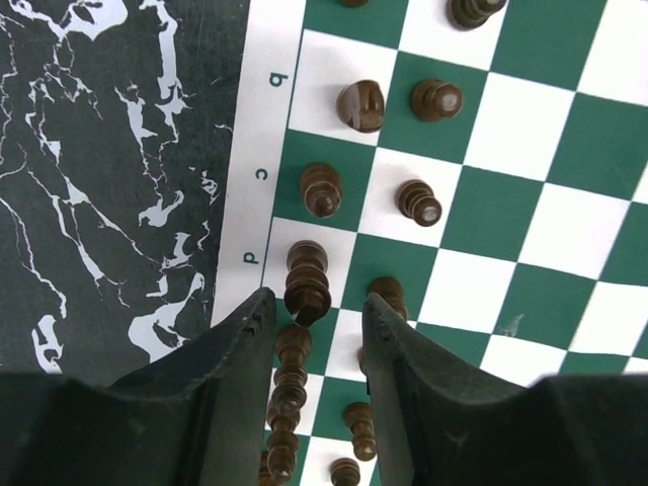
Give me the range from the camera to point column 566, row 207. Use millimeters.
~188 millimeters.
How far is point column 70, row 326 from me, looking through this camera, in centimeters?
~20.1 centimeters.
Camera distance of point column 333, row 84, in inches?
~6.7 inches.
